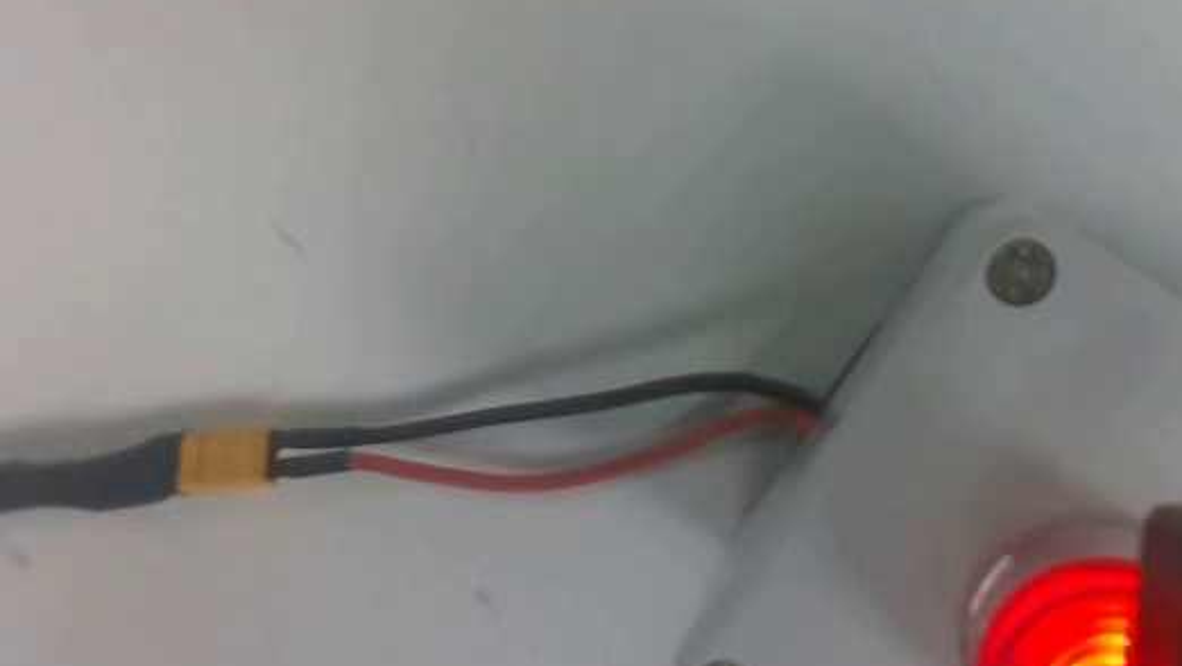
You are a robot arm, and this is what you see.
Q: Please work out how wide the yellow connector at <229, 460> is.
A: Looks like 0.010 metres.
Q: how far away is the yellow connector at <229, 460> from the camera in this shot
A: About 0.233 metres from the camera.
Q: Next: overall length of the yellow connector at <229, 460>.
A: Probably 0.015 metres.
